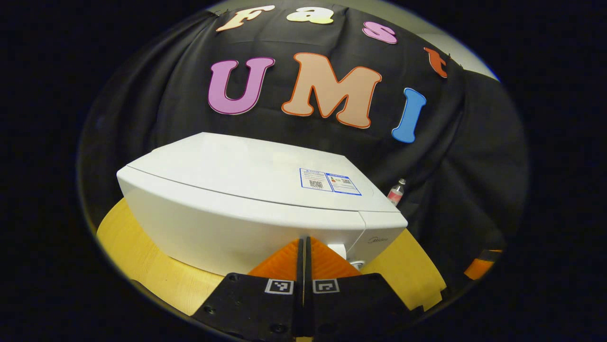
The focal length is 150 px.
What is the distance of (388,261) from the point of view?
309mm

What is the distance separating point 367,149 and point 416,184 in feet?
1.230

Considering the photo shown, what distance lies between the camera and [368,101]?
1.574ft

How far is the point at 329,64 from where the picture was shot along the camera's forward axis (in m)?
0.413

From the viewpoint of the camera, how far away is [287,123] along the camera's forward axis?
0.533 metres

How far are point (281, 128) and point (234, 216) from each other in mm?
492

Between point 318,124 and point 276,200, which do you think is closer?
point 276,200

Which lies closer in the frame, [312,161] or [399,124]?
[312,161]

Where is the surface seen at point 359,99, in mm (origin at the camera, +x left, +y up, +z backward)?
(-207, 313, -475)

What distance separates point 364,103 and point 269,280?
609 mm

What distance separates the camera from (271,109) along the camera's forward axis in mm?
509

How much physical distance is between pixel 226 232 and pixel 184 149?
176 millimetres

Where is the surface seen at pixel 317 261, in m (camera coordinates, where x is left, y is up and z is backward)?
(-0.010, -0.073, -0.094)

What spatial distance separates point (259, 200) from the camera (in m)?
0.133

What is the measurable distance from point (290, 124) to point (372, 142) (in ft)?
1.098

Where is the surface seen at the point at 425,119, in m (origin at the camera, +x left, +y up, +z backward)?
(-0.557, 0.280, -0.488)

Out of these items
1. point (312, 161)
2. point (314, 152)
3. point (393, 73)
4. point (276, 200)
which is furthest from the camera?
point (393, 73)

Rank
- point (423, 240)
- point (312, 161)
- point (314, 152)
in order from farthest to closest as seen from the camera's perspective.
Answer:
point (423, 240) → point (314, 152) → point (312, 161)

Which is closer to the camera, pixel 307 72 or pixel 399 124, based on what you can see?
pixel 307 72

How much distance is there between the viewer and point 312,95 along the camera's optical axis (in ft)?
1.566

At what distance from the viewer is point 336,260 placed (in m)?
0.094

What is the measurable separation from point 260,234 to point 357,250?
117 mm

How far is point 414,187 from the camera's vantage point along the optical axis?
0.646m
